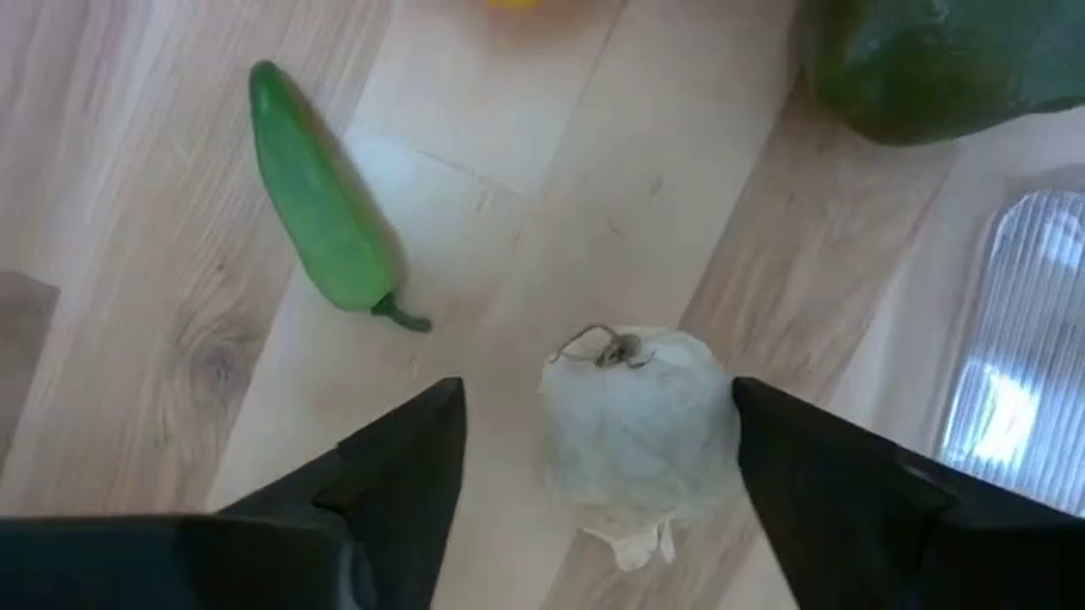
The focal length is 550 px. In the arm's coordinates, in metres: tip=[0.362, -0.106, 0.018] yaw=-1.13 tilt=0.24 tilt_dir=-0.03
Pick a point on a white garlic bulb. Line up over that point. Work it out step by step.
White garlic bulb: at (641, 431)
Where the gripper would land: (598, 406)
Error right in the picture ≈ 0.006 m
Error up in the picture ≈ -0.002 m
Picture right, in the arm's axes = (cos(yaw), sin(yaw)) = (cos(-1.13), sin(-1.13)) = (0.427, -0.904)
Picture up, in the arm's axes = (-sin(yaw), cos(yaw)) = (0.904, 0.427)
Move = error right × picture right + error up × picture up = 0.006 × (0.427, -0.904) + (-0.002) × (0.904, 0.427) = (0.001, -0.006) m
Target = tip + move = (0.362, -0.106) + (0.001, -0.006) = (0.363, -0.112) m
Length of the move = √(0.001² + (-0.006)²) = 0.006 m
Lined up to begin with (within 0.02 m)? 0.006 < 0.02, so yes
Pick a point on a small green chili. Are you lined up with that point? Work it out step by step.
Small green chili: at (322, 214)
Where the gripper would land: (598, 406)
Error right in the picture ≈ -0.055 m
Error up in the picture ≈ 0.038 m
Picture right, in the arm's axes = (cos(yaw), sin(yaw)) = (cos(-1.13), sin(-1.13)) = (0.427, -0.904)
Picture up, in the arm's axes = (-sin(yaw), cos(yaw)) = (0.904, 0.427)
Move = error right × picture right + error up × picture up = -0.055 × (0.427, -0.904) + 0.038 × (0.904, 0.427) = (0.011, 0.066) m
Target = tip + move = (0.362, -0.106) + (0.011, 0.066) = (0.373, -0.040) m
Length of the move = √(0.011² + 0.066²) = 0.067 m
Lined up (within 0.02 m)? 0.067 ≥ 0.02, so no
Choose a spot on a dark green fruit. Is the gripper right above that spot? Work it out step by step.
Dark green fruit: at (933, 68)
Where the gripper would land: (598, 406)
Error right in the picture ≈ 0.052 m
Error up in the picture ≈ 0.061 m
Picture right, in the arm's axes = (cos(yaw), sin(yaw)) = (cos(-1.13), sin(-1.13)) = (0.427, -0.904)
Picture up, in the arm's axes = (-sin(yaw), cos(yaw)) = (0.904, 0.427)
Move = error right × picture right + error up × picture up = 0.052 × (0.427, -0.904) + 0.061 × (0.904, 0.427) = (0.077, -0.021) m
Target = tip + move = (0.362, -0.106) + (0.077, -0.021) = (0.439, -0.127) m
Length of the move = √(0.077² + (-0.021)²) = 0.080 m
Lined up (within 0.02 m)? 0.080 ≥ 0.02, so no
